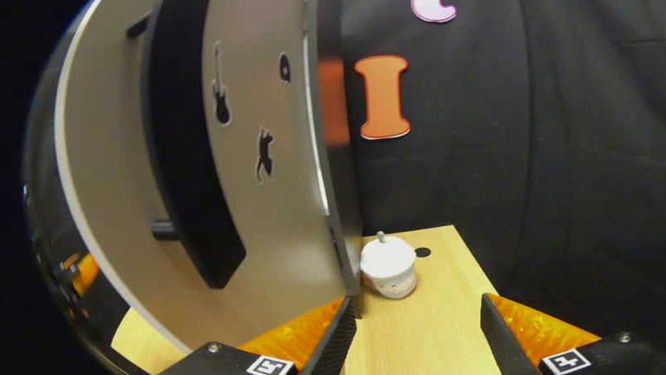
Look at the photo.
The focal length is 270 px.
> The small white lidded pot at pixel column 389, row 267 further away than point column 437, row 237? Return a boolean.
False
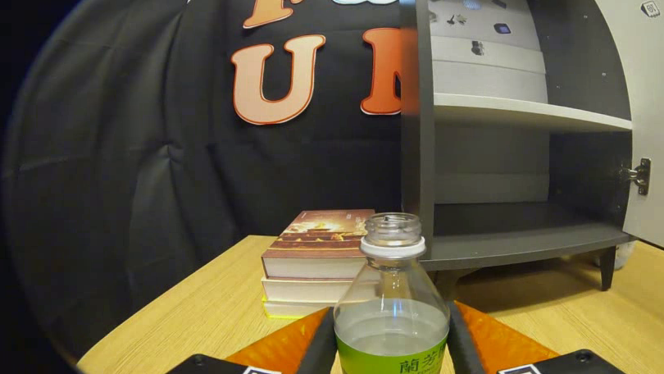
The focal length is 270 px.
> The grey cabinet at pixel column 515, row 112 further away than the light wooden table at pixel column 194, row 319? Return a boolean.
False
